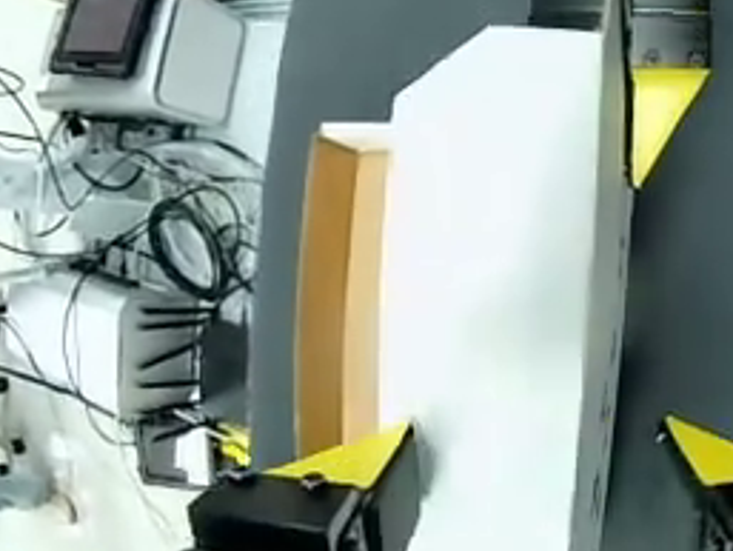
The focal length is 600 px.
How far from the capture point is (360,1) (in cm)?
30.9

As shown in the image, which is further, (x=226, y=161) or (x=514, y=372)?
(x=226, y=161)

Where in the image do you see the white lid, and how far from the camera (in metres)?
(511, 386), 0.116 metres

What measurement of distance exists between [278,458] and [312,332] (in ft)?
0.306

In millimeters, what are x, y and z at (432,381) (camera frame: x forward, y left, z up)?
(124, -13, -22)

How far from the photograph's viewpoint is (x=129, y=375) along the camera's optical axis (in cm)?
105.7

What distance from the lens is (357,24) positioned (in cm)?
30.9

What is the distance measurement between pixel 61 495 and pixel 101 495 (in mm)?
231

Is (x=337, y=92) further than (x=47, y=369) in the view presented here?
No

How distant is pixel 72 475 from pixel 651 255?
1876 mm

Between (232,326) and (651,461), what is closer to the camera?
(651,461)

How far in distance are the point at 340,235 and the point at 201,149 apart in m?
0.929

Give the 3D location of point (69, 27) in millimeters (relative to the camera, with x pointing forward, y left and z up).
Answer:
(1048, 639, 463)

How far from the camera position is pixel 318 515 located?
0.275ft

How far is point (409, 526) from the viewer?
11.9 centimetres

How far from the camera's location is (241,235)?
1.140 m

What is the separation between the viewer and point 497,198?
0.108 m

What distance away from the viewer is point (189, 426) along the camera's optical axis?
1228 mm
